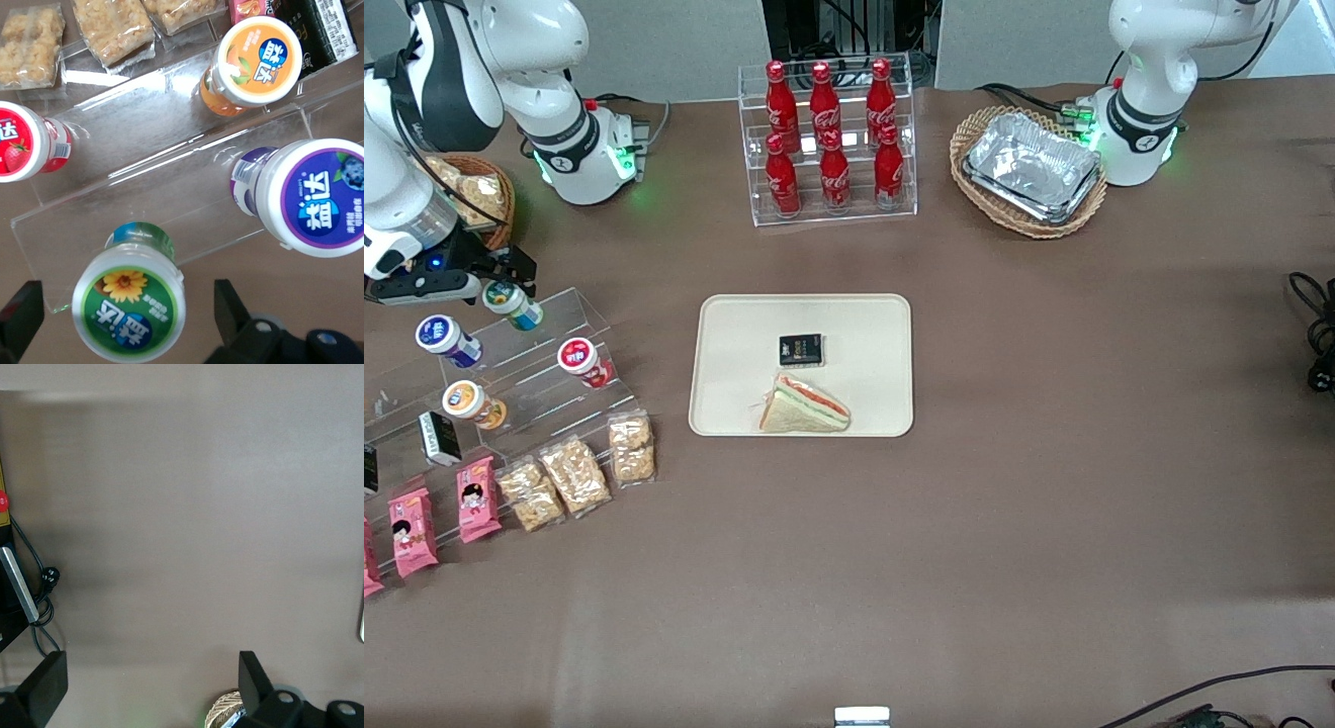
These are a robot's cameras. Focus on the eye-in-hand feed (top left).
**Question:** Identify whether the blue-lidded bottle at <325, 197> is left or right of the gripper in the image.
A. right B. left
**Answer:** A

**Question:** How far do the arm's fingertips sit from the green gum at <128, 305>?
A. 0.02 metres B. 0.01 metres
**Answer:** A

